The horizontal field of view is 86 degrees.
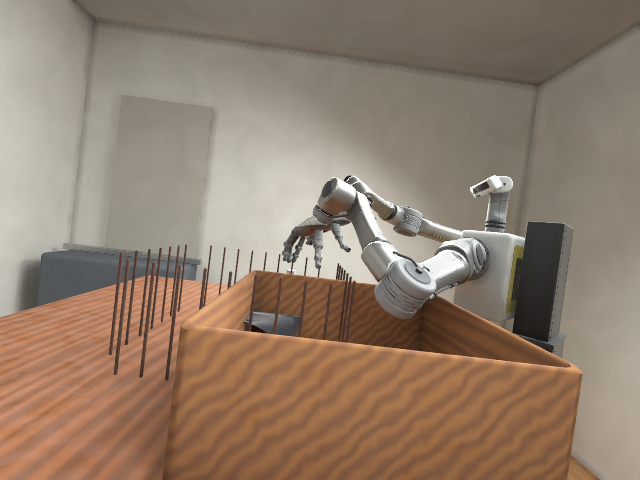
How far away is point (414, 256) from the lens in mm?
2827

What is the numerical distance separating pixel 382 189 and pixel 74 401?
249.6 centimetres

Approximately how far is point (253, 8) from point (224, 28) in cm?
39.4

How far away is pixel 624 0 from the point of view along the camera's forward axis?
1.809 metres

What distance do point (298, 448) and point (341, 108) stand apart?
106.30 inches

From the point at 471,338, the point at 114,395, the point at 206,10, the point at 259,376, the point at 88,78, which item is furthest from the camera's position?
the point at 88,78

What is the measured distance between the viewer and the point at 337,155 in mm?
2779

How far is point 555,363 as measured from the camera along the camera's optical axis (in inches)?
18.75

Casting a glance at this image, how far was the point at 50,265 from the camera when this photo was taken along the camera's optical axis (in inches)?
88.08

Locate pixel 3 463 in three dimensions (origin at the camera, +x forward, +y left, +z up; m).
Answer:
(0.436, 0.402, -0.284)

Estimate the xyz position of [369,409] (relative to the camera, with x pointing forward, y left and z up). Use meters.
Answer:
(0.421, -0.061, -0.208)

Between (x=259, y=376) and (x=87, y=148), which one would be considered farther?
(x=87, y=148)

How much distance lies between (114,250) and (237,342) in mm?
2539

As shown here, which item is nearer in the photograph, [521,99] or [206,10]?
[206,10]

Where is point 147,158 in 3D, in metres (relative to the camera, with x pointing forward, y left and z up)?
(2.688, 1.350, 0.638)

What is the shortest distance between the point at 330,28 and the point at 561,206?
6.671 ft

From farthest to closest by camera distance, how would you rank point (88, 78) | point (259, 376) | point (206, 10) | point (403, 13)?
point (88, 78) > point (206, 10) > point (403, 13) > point (259, 376)

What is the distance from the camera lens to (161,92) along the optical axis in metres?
2.715

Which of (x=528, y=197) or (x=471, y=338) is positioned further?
(x=528, y=197)

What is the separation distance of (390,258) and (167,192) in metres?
2.411

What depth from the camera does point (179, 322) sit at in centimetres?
108.9

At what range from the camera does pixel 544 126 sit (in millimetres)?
2690

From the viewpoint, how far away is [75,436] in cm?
50.3
